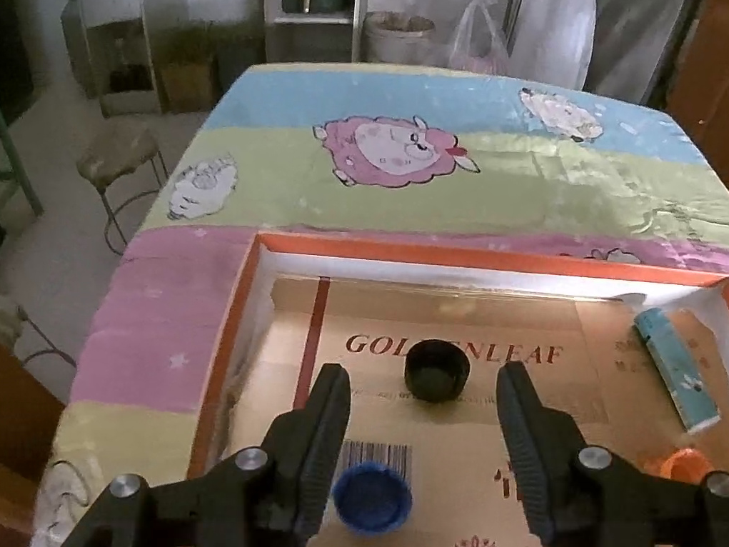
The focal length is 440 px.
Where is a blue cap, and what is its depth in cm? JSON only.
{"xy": [371, 498], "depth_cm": 15.2}
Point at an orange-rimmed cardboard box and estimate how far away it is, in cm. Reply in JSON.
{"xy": [250, 305], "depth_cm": 20.8}
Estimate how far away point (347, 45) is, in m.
1.462
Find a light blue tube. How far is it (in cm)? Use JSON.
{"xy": [675, 368], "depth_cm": 21.3}
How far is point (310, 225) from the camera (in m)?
0.275
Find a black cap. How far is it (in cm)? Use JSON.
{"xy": [437, 370], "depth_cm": 20.0}
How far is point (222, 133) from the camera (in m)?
0.342
